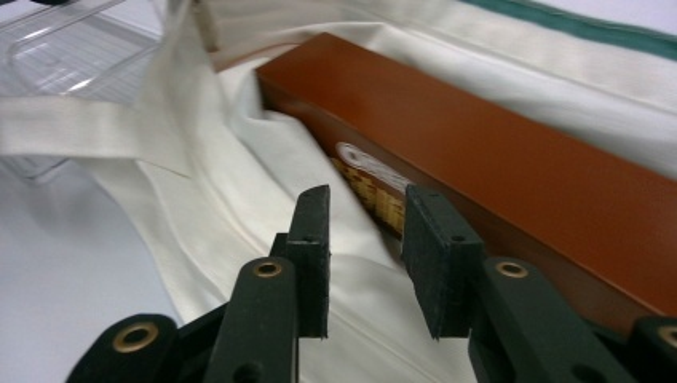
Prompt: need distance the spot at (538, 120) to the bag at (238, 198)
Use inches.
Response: I get 5 in.

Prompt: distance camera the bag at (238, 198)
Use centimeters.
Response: 17 cm or so.

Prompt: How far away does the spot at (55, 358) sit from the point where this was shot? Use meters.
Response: It's roughly 0.14 m from the lens.

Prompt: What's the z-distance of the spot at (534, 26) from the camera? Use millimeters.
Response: 154 mm.

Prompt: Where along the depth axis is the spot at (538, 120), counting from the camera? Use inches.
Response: 5 in or so.

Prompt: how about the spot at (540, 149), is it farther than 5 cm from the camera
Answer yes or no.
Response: Yes

